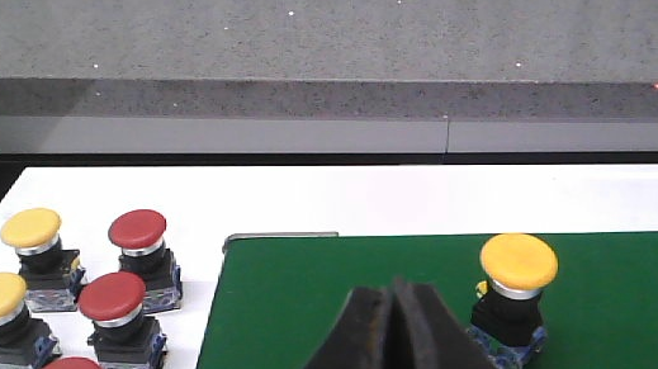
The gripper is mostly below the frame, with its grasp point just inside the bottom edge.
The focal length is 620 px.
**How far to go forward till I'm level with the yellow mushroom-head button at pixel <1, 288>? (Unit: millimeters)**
246mm

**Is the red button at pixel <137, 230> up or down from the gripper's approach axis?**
down

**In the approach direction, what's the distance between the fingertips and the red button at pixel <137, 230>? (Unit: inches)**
11.7in

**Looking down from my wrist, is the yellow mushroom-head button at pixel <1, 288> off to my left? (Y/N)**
Y

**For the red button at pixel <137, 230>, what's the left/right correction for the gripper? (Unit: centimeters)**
left: 16.7cm

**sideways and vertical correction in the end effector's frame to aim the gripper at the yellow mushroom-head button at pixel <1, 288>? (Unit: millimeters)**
left: 233mm, down: 123mm

